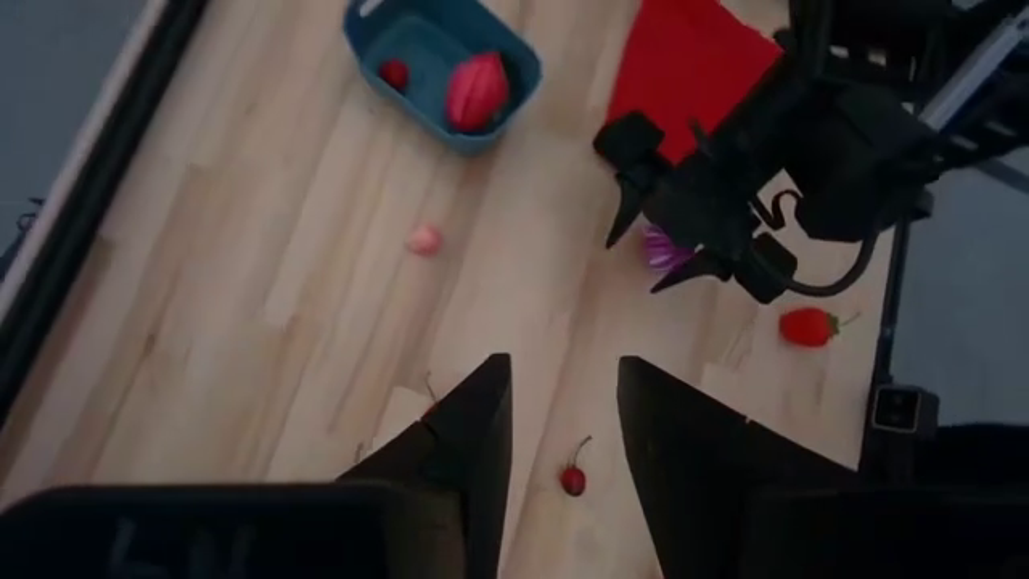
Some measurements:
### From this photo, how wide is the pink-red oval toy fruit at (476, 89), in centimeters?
Roughly 5.3cm.

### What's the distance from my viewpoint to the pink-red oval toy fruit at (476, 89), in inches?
17.4in.

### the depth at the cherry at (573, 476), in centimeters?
I'd say 44.4cm.

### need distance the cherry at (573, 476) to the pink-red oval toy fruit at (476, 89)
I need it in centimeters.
Roughly 34.0cm in a straight line.

